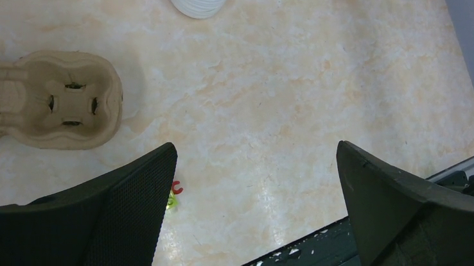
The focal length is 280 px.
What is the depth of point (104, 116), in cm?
31.4
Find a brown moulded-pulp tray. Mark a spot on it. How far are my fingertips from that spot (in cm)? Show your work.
Where the fingertips would meet: at (256, 148), depth ≈ 14.9 cm
Brown moulded-pulp tray: at (52, 94), depth ≈ 32.4 cm
Ahead = object depth − fingertip depth = 32.4 − 14.9 = 17.5 cm
Right of the fingertips ≈ -24.0 cm
Down from the fingertips ≈ -4.0 cm
Distance = √(ahead² + right² + down²) = √(17.5² + (-24.0)² + (-4.0)²) = 30.0 cm
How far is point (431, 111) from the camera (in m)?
0.623
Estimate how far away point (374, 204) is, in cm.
10.1
